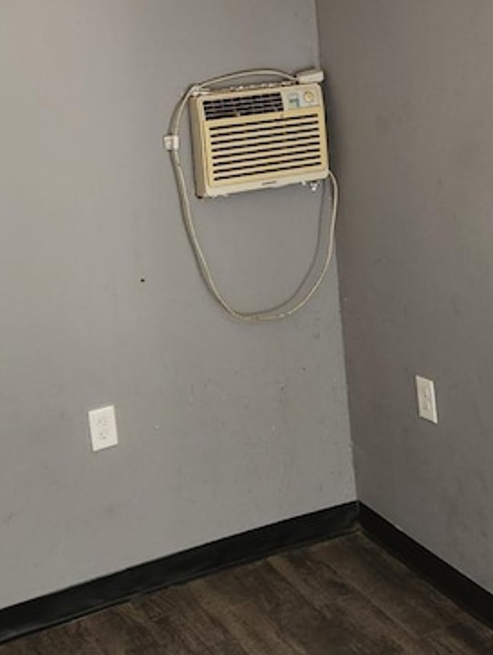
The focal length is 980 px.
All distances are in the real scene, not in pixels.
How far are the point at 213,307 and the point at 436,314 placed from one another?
599 millimetres

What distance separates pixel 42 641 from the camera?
2579 mm

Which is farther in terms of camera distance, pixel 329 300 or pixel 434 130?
pixel 329 300

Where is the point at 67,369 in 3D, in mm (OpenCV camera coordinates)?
(-446, 96, 2504)

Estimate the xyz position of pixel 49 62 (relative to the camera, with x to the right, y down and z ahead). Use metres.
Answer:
(-0.48, -0.64, 2.31)

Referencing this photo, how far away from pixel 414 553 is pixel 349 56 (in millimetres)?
1333

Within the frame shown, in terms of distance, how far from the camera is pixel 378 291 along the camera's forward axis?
2649mm

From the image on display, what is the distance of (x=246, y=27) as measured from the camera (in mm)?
2519

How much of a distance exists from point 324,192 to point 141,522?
1008 millimetres

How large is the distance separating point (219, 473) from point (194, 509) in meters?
0.11

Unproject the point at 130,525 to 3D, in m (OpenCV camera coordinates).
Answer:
(-0.30, 0.50, 2.69)

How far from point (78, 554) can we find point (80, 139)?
106 cm

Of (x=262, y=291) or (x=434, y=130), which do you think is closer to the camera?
(x=434, y=130)

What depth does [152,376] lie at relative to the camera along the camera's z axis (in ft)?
8.60

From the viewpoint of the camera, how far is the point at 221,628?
8.45ft

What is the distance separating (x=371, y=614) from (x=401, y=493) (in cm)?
33

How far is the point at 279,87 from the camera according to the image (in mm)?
2541

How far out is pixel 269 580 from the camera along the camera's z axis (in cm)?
277

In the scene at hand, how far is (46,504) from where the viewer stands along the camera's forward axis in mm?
2564

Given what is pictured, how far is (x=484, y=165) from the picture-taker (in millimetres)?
2153
